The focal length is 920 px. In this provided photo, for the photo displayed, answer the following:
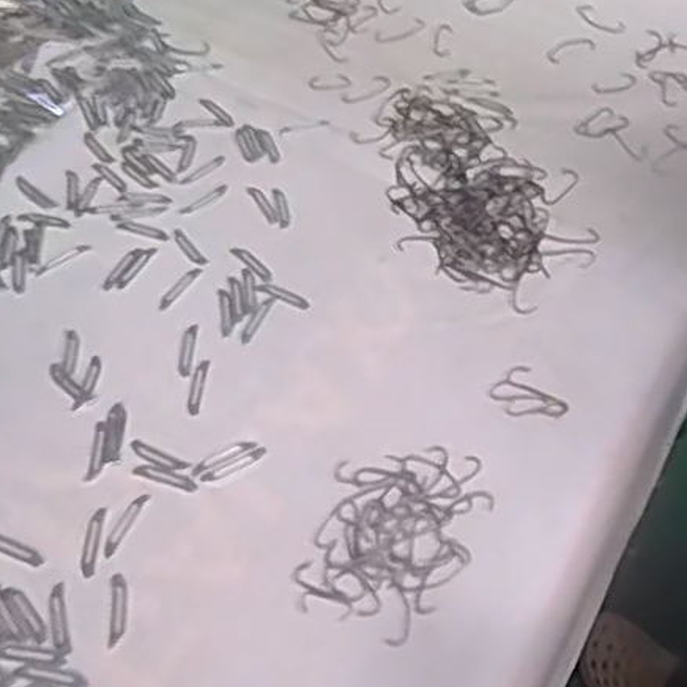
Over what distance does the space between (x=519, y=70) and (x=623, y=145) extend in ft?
0.318

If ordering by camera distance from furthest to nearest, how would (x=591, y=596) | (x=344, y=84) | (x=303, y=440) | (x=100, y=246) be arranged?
(x=344, y=84)
(x=100, y=246)
(x=303, y=440)
(x=591, y=596)

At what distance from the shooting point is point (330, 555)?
45.0cm

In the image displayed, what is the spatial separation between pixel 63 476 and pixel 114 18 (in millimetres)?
355

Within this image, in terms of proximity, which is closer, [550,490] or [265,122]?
[550,490]

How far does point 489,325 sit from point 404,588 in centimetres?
15.7

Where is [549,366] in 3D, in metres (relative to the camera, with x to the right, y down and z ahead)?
(0.113, 0.012, 0.496)

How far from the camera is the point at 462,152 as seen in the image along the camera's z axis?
1.923 feet

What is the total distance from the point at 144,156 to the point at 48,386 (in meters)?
0.171

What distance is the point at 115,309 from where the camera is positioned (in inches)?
21.13

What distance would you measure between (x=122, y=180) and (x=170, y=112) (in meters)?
0.064

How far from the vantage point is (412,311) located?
0.526 meters

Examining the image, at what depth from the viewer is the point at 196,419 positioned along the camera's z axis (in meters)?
0.494

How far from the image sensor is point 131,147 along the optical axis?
1.989ft

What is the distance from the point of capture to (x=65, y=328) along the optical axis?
533 mm

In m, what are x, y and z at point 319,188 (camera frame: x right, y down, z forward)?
(-0.014, -0.098, 0.579)

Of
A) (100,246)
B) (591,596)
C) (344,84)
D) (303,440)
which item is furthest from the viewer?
(344,84)

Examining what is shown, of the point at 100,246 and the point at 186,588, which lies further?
the point at 100,246

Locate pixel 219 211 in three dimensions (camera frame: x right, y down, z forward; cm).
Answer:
(-7.4, -8.1, 57.1)

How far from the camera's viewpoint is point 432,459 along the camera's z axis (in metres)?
0.474

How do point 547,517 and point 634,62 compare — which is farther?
point 634,62

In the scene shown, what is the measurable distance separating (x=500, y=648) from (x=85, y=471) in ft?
0.724

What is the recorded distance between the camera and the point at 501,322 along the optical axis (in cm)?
51.8
